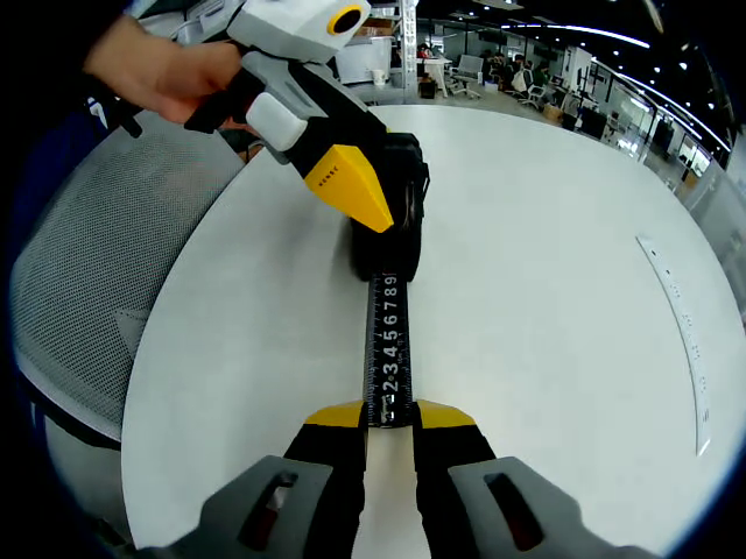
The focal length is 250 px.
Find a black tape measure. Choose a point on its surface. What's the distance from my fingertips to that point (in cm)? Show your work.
Where the fingertips would meet: at (390, 398), depth ≈ 12.5 cm
Black tape measure: at (387, 344), depth ≈ 12.5 cm
Ahead = object depth - fingertip depth = 12.5 - 12.5 = 0.0 cm
Right of the fingertips ≈ -0.2 cm
Down from the fingertips ≈ -3.2 cm
Total distance = √(ahead² + right² + down²) = √(0.0² + (-0.2)² + (-3.2)²) = 3.2 cm
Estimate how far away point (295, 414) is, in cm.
12.5
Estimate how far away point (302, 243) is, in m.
0.203
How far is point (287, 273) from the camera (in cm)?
18.6
